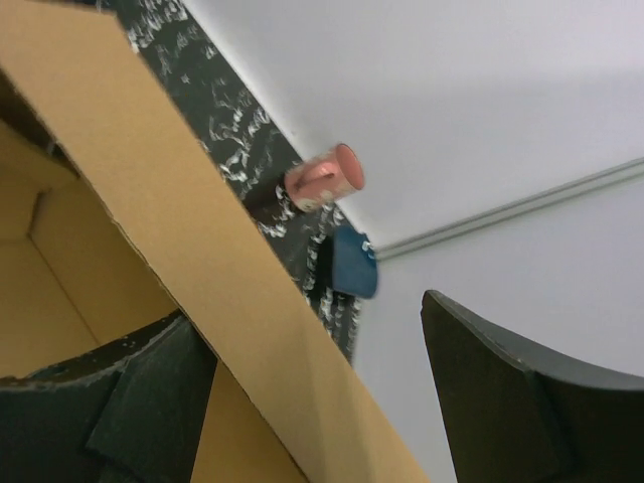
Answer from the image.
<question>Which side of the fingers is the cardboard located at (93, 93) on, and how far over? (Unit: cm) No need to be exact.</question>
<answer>7 centimeters left or so.</answer>
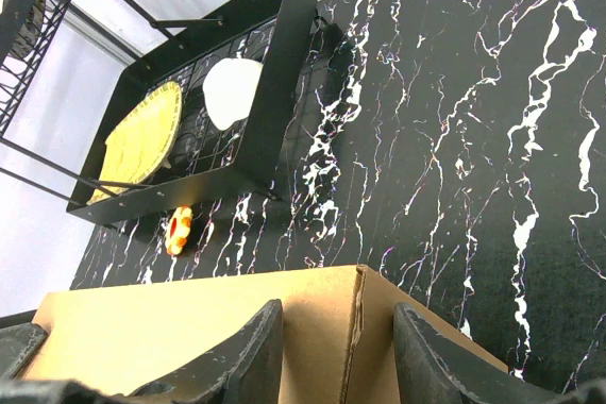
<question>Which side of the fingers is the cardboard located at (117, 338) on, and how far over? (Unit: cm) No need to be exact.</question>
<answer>11 centimeters left or so.</answer>
